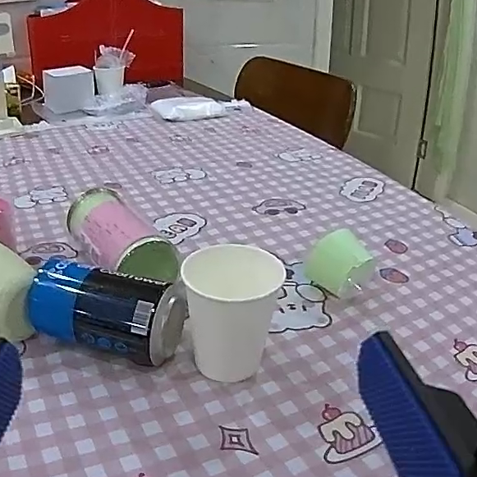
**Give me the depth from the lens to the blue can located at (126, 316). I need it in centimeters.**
35.8 cm

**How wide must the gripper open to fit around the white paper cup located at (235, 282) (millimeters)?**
58 mm

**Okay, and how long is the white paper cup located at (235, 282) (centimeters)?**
10.5 cm

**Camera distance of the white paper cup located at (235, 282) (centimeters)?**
37.9 cm

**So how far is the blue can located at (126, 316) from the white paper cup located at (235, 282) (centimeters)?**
8.6 cm

